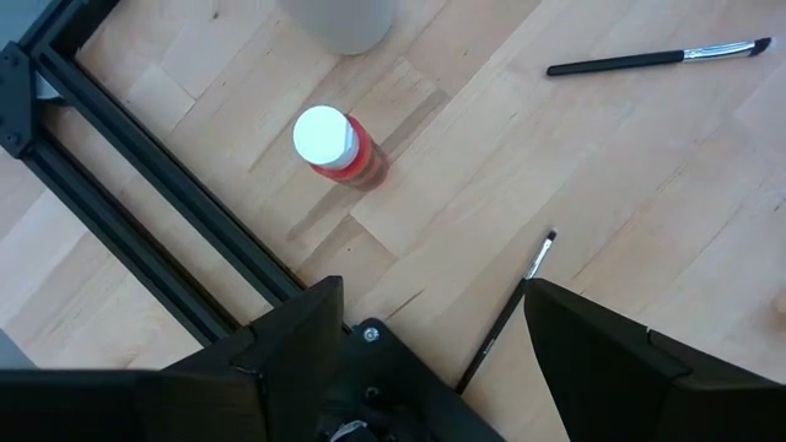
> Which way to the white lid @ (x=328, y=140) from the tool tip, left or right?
left
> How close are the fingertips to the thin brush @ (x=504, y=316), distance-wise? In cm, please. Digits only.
17.4
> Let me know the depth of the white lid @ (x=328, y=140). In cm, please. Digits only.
18.1
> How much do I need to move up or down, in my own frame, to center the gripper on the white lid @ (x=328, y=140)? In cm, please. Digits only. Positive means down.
-3.0
